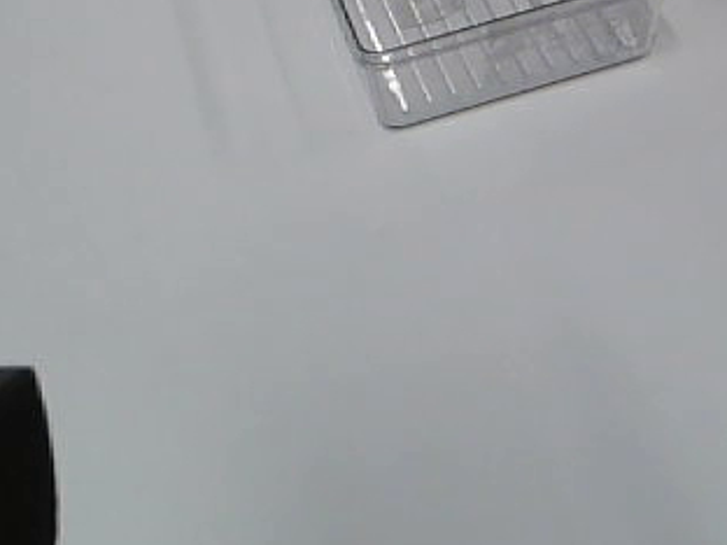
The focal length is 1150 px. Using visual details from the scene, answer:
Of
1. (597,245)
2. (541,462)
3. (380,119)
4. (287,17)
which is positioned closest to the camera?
(541,462)

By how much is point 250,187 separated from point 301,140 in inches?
1.17

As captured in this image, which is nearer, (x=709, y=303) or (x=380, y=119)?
(x=709, y=303)

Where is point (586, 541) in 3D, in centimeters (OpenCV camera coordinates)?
(6.9, 8.2, 36.6)

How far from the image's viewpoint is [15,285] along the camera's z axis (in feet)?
1.459

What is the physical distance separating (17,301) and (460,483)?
17.9 centimetres

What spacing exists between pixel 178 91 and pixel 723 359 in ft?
0.820

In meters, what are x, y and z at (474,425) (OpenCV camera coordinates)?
(0.037, 0.051, 0.391)

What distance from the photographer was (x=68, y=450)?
15.90 inches

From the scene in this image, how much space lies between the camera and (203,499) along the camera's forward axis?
15.28 inches

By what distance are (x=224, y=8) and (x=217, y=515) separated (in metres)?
0.241

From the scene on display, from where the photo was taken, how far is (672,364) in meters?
0.395

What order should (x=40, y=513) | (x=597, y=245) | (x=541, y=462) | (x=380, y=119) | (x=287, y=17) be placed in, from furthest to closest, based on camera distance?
(x=287, y=17)
(x=380, y=119)
(x=597, y=245)
(x=541, y=462)
(x=40, y=513)

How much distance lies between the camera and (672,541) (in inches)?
14.26

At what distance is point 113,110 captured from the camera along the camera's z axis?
49.1 centimetres

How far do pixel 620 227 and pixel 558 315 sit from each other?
4.6 centimetres

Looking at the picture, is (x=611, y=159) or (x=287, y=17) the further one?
(x=287, y=17)

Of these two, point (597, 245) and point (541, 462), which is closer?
point (541, 462)

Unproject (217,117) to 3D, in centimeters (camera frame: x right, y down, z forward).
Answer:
(-6.1, -6.5, 48.2)

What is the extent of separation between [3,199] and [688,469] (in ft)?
0.920

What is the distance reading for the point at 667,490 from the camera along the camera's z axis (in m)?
0.371

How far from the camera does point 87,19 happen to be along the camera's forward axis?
0.525 meters

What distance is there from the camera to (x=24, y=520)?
118 mm
